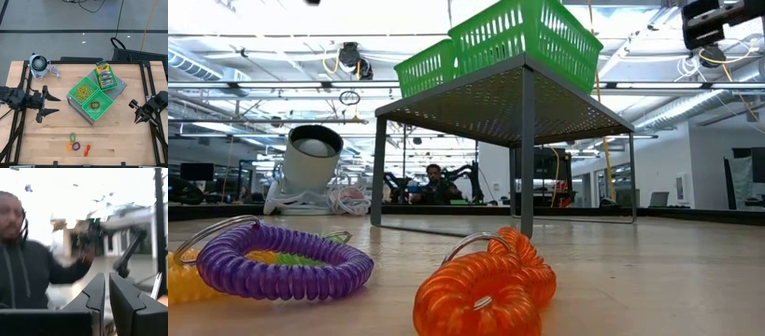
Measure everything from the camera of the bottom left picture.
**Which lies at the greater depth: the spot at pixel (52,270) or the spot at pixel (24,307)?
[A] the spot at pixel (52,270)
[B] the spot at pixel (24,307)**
A

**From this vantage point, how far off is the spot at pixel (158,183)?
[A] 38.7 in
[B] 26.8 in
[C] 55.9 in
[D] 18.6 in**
B

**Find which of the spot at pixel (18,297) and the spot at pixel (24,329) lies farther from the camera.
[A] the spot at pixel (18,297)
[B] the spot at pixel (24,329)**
A

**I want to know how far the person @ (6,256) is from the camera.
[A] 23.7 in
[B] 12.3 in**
A

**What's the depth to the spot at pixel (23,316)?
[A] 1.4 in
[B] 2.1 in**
A

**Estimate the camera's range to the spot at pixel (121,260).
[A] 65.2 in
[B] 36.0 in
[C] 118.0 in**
B

